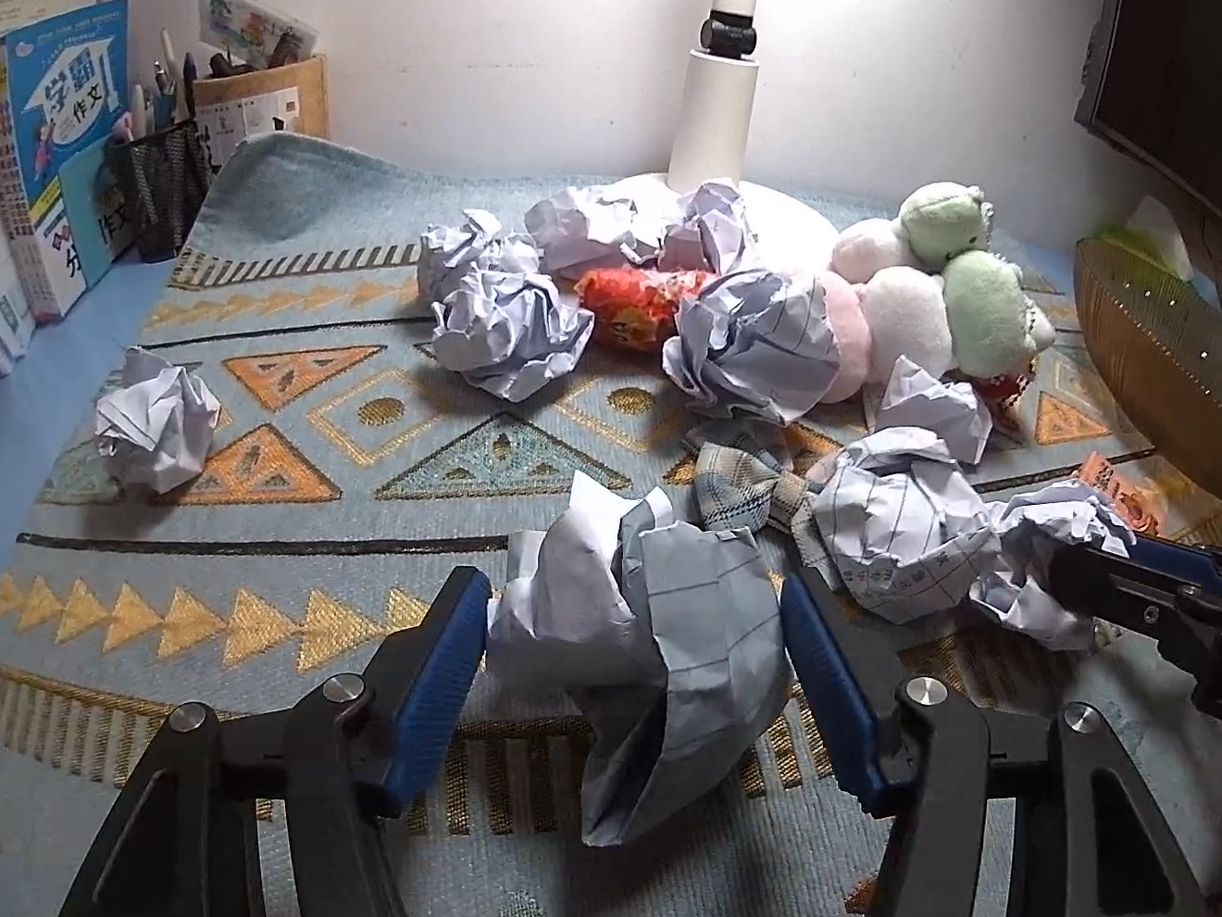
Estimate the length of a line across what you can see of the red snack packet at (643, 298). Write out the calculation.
True size ≈ 3.2 cm
Edge pixels: (642, 351), (645, 270)
Apparent size = sqrt((645 - 642)^2 + (351 - 270)^2) = 81 px
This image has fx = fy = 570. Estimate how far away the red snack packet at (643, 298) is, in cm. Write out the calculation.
Distance = focal length * true size / apparent size = 570 * 3.2 / 81 = 22.5 cm
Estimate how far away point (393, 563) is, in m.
0.158
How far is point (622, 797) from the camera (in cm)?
9.2
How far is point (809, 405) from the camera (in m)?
0.192
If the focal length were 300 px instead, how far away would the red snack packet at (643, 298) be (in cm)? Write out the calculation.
Distance = focal length * true size / apparent size = 300 * 3.2 / 81 = 11.9 cm
